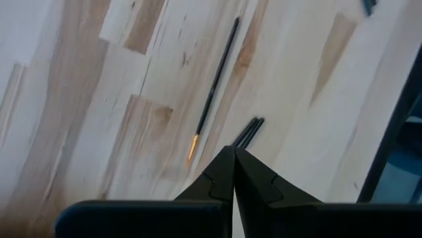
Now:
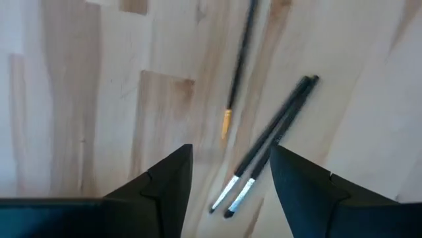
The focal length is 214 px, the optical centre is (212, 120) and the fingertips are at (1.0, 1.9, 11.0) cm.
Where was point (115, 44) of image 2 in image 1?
[114, 71]
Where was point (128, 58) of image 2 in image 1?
[123, 84]
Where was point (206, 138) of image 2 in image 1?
[175, 158]
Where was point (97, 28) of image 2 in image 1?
[102, 57]
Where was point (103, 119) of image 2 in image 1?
[88, 131]
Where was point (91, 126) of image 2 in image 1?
[75, 135]
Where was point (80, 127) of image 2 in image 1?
[63, 135]
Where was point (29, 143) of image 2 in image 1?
[6, 144]
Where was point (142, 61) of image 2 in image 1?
[133, 88]
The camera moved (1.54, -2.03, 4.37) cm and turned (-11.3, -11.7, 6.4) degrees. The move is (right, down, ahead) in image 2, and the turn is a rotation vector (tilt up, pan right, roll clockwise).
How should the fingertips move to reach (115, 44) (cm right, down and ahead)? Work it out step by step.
In image 1: (114, 71)
Lens distortion: small
With the camera's turn undone = (114, 71) rotated by (11.3, 11.7, -6.4) degrees = (152, 38)
Parallax in x = 152 - 115 = 37 px
Pixels from centre = 152 - 212 = -60 px
Depth = (focal length × move right - pixels from centre × move ahead) / parallax = (214 × 1.54 - (-60) × 4.37) / 37 = (329.56 - (-262.2)) / 37 = 591.76 / 37 = 16.0 cm
Right of the camera = (x - centre x) × depth / focal length = (115 - 212) × 16.0 / 214 = -7.3 cm
Down from the camera = (y - centre y) × depth / focal length = (44 - 120) × 16.0 / 214 = -5.7 cm
Offset = (right, down, depth) - fingertips = (-7.3, -5.7, 16.0) - (1.0, 1.9, 11.0) = (-8.3, -7.6, 5.0) cm
If I closed now, would that point be between the fingertips? no
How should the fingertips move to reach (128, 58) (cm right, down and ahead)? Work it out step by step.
In image 1: (123, 84)
Lens distortion: small
With the camera's turn undone = (123, 84) rotated by (11.3, 11.7, -6.4) degrees = (162, 50)
Parallax in x = 162 - 128 = 34 px
Pixels from centre = 162 - 212 = -50 px
Depth = (focal length × move right - pixels from centre × move ahead) / parallax = (214 × 1.54 - (-50) × 4.37) / 34 = (329.56 - (-218.5)) / 34 = 548.06 / 34 = 16.1 cm
Right of the camera = (x - centre x) × depth / focal length = (128 - 212) × 16.1 / 214 = -6.3 cm
Down from the camera = (y - centre y) × depth / focal length = (58 - 120) × 16.1 / 214 = -4.7 cm
Offset = (right, down, depth) - fingertips = (-6.3, -4.7, 16.1) - (1.0, 1.9, 11.0) = (-7.3, -6.6, 5.1) cm
If I closed now, would that point be between the fingertips? no
